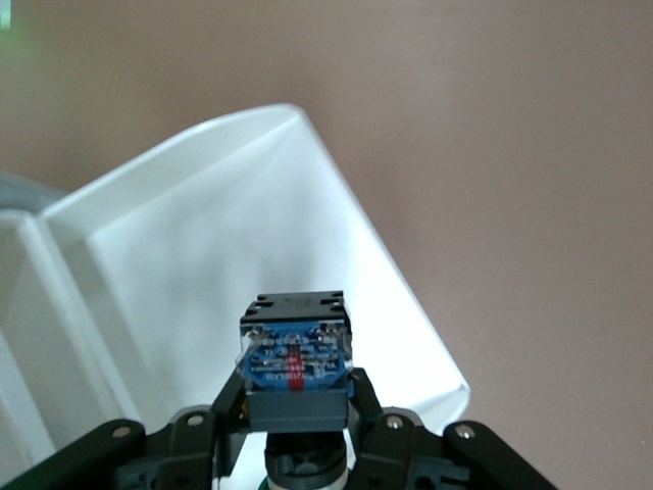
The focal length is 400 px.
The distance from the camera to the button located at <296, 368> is 0.119 m.
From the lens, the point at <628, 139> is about 0.374 m away.
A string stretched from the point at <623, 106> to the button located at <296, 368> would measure 0.427 m.
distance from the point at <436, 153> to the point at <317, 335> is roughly 0.304 m
